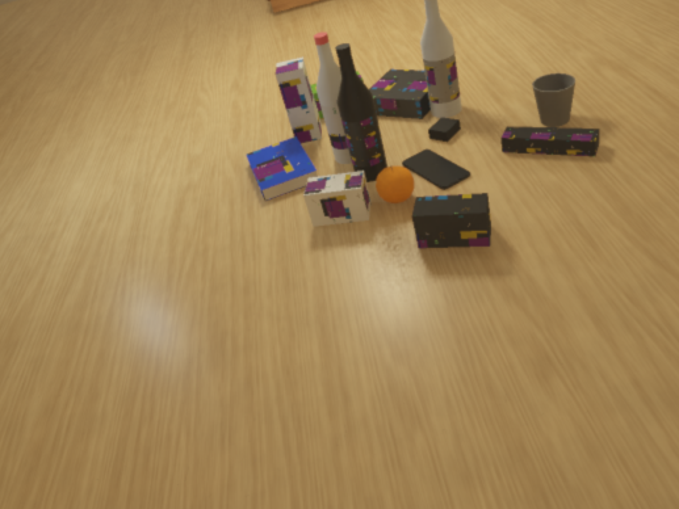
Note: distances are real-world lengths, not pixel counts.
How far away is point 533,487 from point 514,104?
990 millimetres

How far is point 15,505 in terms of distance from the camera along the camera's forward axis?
3.091 ft

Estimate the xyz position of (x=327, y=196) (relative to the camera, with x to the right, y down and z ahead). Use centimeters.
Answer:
(-2.3, -11.7, 125.8)

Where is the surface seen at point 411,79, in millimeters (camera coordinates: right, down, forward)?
(188, -457, 1632)

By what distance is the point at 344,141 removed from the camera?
1.438m

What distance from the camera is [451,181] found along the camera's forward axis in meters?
1.312

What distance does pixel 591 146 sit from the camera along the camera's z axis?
1.267 metres

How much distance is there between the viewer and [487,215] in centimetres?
112.2

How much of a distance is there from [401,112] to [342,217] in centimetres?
43.5

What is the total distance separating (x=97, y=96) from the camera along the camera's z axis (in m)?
2.232

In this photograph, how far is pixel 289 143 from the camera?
1.556 meters

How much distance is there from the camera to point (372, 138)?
1333mm

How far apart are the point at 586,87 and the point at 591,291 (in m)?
0.704

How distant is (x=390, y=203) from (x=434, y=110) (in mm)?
365

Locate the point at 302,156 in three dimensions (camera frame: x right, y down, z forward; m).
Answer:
(-0.086, -0.232, 1.489)

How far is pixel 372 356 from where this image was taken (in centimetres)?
100.7

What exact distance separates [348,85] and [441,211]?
34.3 centimetres

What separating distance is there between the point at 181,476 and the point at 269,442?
0.130m
